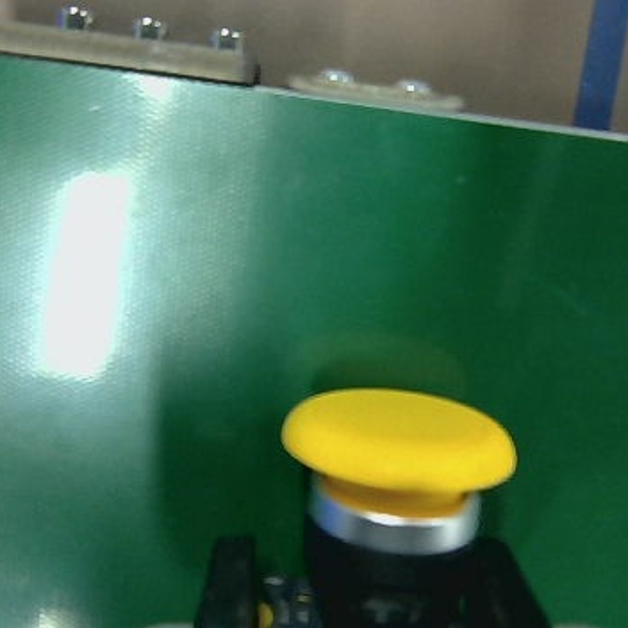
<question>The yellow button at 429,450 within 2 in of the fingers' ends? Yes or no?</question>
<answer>yes</answer>
